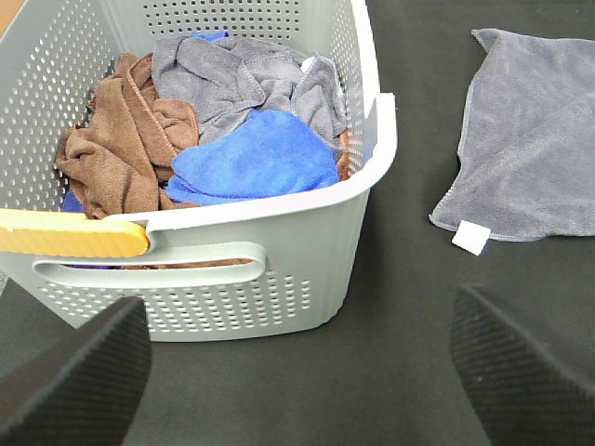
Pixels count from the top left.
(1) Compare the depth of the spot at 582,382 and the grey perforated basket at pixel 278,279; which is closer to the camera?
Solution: The spot at 582,382.
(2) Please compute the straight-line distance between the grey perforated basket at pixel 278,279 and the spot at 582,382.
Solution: 8.2 in.
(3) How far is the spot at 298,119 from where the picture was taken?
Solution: 16.8 in.
